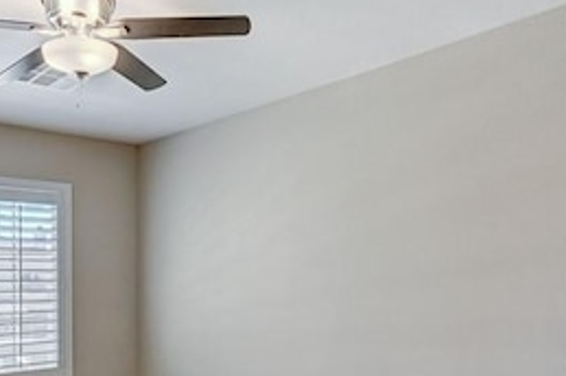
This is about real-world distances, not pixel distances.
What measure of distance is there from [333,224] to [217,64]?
120cm

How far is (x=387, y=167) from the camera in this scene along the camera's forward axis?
3701 millimetres

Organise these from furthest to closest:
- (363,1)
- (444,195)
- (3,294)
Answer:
1. (3,294)
2. (444,195)
3. (363,1)

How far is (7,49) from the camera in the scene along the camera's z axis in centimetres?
307

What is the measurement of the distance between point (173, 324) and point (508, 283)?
8.63 feet

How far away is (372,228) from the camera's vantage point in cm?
372

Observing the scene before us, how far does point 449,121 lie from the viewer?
3.47m

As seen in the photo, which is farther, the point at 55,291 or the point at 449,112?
the point at 55,291

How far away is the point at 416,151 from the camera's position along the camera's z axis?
3.59 meters

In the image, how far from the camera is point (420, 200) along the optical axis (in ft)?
11.6

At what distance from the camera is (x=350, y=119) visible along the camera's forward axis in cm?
389

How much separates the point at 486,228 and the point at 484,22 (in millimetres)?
979

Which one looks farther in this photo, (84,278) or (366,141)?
(84,278)

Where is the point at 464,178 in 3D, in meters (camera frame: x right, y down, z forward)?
(0.88, -0.03, 3.39)

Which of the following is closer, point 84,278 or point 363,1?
point 363,1

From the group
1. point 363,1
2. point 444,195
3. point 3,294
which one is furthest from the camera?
point 3,294

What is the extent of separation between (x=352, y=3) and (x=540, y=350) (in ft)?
5.90

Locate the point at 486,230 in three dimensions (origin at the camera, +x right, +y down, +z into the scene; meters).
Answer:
(0.97, 0.23, 3.29)

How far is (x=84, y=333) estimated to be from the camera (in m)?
4.75

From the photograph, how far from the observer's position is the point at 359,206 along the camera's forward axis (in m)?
3.80

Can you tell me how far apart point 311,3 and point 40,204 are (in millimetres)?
2767

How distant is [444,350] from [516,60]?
1.47m

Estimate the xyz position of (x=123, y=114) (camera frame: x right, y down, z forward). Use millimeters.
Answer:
(-1159, -518, 4353)
